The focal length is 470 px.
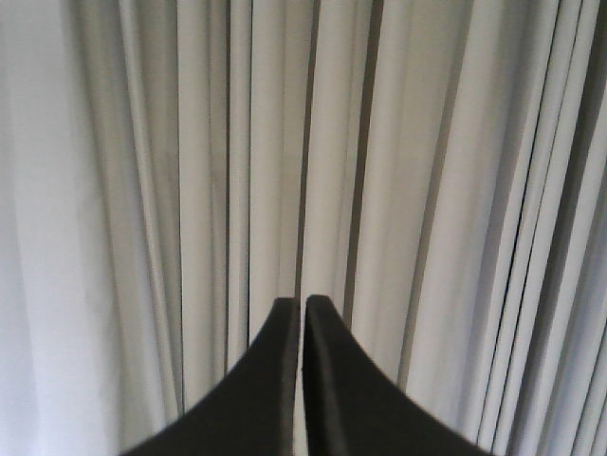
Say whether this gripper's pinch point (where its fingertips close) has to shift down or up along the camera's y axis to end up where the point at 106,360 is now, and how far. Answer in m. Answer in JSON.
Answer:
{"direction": "down", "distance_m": 0.243}

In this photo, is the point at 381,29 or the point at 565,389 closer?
the point at 381,29

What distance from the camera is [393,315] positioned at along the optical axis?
3.375ft

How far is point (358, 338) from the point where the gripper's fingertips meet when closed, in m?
0.916

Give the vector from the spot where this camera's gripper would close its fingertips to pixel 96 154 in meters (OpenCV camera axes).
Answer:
(-0.359, -0.129, 0.695)

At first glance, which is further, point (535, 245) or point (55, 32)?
point (535, 245)

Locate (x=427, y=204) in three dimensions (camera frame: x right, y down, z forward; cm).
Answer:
(25.4, -1.4, 97.5)

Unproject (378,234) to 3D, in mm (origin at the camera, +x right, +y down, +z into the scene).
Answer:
(147, 45, 927)

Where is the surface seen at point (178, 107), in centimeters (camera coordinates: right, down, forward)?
(-22.5, -18.6, 84.5)

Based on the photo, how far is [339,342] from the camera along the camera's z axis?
0.303 feet

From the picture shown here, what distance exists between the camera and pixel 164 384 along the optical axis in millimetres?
1004

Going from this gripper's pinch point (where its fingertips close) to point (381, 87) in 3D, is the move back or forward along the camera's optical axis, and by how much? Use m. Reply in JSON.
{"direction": "forward", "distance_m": 0.740}

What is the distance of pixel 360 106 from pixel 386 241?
0.272 m

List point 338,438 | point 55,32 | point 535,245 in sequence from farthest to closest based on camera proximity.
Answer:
point 535,245, point 55,32, point 338,438

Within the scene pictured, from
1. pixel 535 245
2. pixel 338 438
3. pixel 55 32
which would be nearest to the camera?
pixel 338 438

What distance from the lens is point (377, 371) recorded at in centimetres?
8.3

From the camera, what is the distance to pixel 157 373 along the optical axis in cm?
99.4

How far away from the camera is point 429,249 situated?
3.127 ft

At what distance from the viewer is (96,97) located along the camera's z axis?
81.1 centimetres

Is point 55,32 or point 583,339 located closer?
point 55,32

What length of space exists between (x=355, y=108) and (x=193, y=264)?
0.441 metres

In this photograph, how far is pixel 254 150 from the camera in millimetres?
866

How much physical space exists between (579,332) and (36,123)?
3.734 ft

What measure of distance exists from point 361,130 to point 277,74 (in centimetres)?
19.8

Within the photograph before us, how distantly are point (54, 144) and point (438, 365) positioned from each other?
34.12 inches

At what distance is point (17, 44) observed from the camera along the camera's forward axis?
0.752 m

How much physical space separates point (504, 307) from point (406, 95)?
47.9 centimetres
